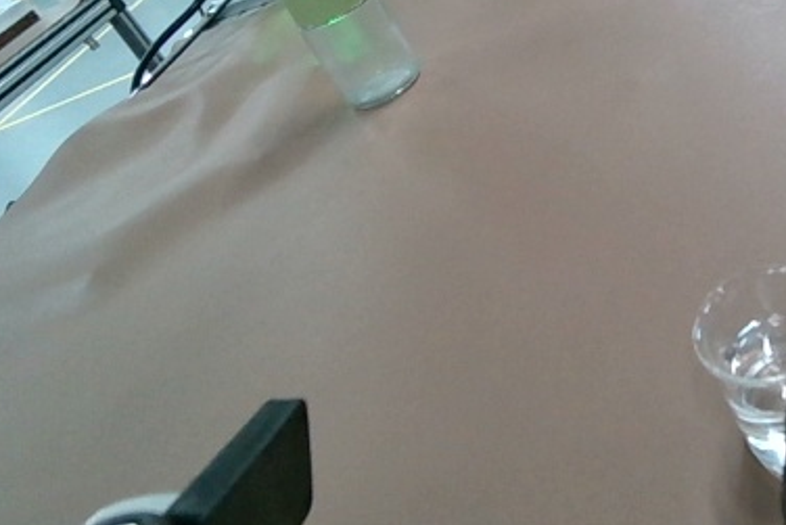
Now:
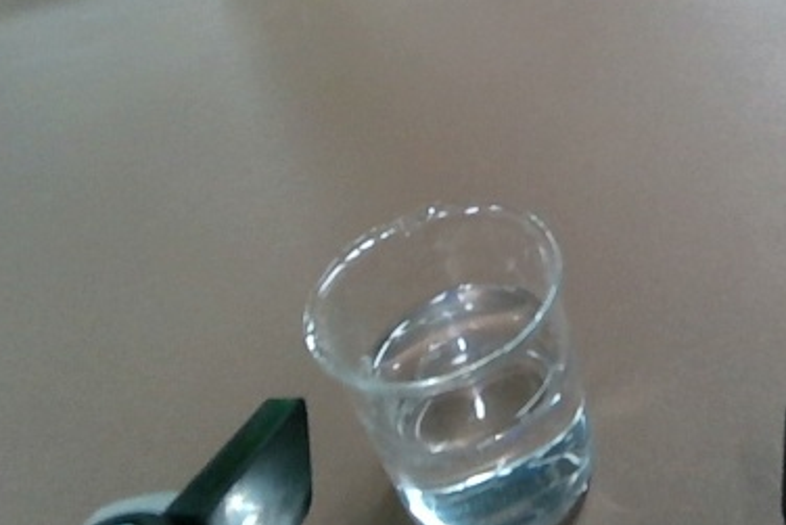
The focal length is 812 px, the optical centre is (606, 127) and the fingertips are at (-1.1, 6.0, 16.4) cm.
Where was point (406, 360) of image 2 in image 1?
[745, 361]
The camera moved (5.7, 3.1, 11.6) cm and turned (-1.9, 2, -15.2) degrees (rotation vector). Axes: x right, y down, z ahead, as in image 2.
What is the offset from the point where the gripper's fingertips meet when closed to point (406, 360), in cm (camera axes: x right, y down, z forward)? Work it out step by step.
In image 1: (745, 361)
Lens distortion: small
With the camera's turn undone = (745, 361) rotated by (1.9, -2, 15.2) degrees = (653, 356)
Disparity in x = 653 - 406 = 247 px
Pixels from centre = 653 - 606 = 47 px
Depth = (focal length * move right - pixels from centre * move ahead) / disparity = (812 * 5.7 - 47 * 11.6) / 247 = (4628.4 - 545.2) / 247 = 4083.2 / 247 = 16.5 cm
Right of the camera = (x - centre x) * depth / focal length = (406 - 606) * 16.5 / 812 = -4.1 cm
Down from the camera = (y - centre y) * depth / focal length = (360 - 127) * 16.5 / 812 = 4.7 cm
Offset = (right, down, depth) - fingertips = (-4.1, 4.7, 16.5) - (-1.1, 6.0, 16.4) = (-3.0, -1.3, 0.1) cm
Between the fingers? maybe
